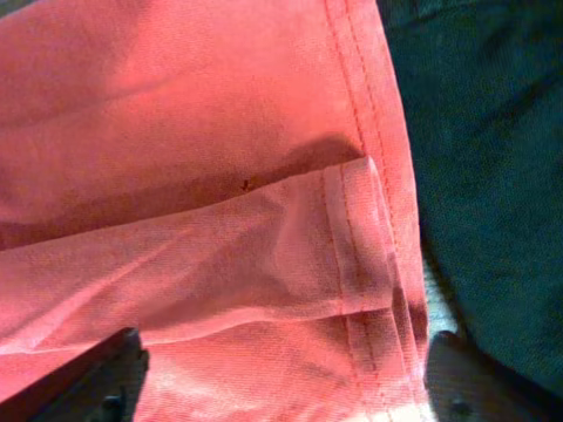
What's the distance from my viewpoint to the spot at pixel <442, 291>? Approximately 5.3 inches.
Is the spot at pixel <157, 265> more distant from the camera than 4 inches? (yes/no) yes
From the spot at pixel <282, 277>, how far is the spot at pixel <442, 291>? Close to 2.3 inches.
